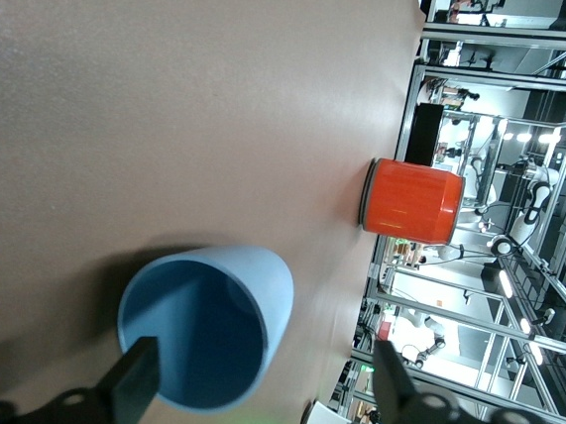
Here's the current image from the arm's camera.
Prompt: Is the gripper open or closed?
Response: It is open.

Prompt: What is the distance that the fingertips are from the cup seen at (208, 329)?
Response: roughly 8.6 centimetres

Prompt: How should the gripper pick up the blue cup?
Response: Close the fingers gently around its sides so that it isn't crushed or knocked over.

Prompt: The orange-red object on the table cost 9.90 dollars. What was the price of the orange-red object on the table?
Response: 9.90 dollars

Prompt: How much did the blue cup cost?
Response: The photo can't show that.

